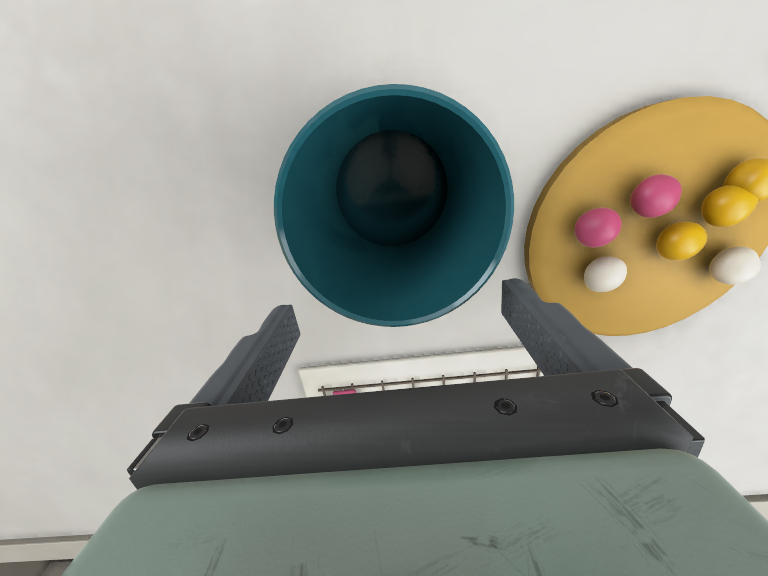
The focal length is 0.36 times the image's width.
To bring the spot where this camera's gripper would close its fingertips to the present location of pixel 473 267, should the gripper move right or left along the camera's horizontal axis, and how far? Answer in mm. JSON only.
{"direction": "right", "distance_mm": 33}

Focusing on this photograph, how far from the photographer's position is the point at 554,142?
20.0 cm

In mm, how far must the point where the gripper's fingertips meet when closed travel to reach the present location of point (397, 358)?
121

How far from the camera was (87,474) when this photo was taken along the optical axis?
0.351 metres

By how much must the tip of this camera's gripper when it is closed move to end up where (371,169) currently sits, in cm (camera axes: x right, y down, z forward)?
(-1.5, -9.0, 3.7)

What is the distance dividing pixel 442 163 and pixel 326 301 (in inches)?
5.07

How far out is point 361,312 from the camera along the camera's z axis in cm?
13.4

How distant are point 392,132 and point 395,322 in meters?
0.129

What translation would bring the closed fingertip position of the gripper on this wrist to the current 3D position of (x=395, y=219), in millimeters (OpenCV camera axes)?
(1, -60, 51)

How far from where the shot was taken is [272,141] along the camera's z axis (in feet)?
0.666

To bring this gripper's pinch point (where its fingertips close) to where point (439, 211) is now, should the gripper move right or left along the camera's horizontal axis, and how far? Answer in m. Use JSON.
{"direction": "right", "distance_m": 0.032}

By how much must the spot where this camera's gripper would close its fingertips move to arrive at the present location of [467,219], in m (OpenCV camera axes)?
(0.037, -0.047, -0.005)

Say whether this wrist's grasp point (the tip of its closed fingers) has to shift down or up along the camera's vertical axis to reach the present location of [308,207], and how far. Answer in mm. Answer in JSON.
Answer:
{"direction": "up", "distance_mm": 50}

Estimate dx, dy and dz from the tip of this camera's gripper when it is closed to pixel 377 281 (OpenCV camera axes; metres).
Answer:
(-0.010, -0.015, 0.003)

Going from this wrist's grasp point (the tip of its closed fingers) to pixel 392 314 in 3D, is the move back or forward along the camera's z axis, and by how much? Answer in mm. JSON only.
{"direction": "back", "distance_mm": 27}

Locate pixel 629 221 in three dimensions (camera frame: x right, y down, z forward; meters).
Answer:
(0.166, -0.045, 0.204)

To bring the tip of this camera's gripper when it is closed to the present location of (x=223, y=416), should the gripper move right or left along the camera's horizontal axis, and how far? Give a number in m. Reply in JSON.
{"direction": "left", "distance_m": 0.047}

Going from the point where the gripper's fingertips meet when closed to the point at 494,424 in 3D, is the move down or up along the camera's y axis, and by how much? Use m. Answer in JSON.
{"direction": "down", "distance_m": 0.017}

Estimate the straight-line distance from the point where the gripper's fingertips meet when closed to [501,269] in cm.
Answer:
11.6

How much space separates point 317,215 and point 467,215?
0.079 metres
